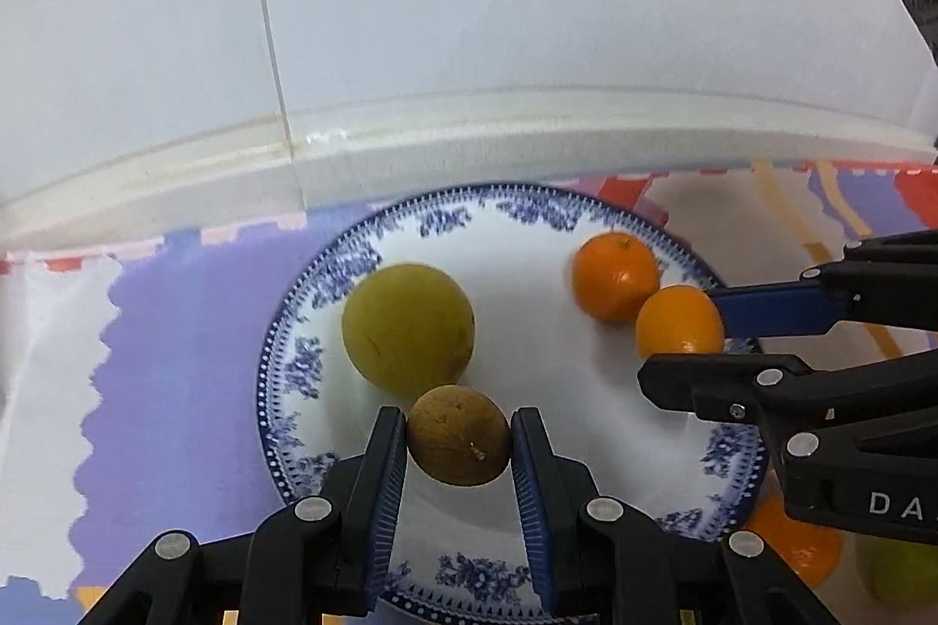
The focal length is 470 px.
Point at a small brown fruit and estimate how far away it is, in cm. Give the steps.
Location: (458, 433)
Endpoints: (459, 386), (459, 486)
Size in the image = 486 - 386 = 100 px
Actual size: about 2.6 cm
Distance from the camera = focal length * actual size / size in the image = 470 * 2.6 / 100 = 12.2 cm
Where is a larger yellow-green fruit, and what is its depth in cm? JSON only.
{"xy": [408, 329], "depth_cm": 15.8}
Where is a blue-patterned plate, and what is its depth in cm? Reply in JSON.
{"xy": [339, 256], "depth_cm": 22.2}
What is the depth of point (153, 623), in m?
0.047
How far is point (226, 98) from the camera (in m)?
0.204
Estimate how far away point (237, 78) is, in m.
0.198
